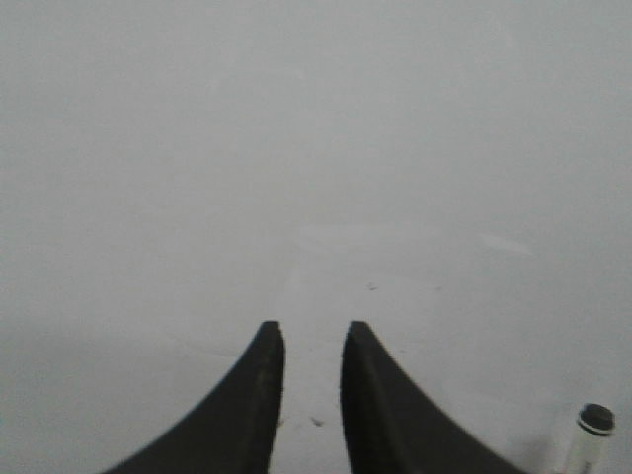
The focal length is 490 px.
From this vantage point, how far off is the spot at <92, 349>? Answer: It's roughly 9.9 in from the lens.
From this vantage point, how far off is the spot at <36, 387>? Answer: It's roughly 9.9 in from the lens.
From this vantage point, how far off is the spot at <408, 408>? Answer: It's roughly 3.1 in from the lens.
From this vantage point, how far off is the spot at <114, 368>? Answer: It's roughly 9.9 in from the lens.
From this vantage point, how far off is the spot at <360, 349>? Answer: It's roughly 3.8 in from the lens.
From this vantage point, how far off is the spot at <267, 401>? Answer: It's roughly 3.1 in from the lens.
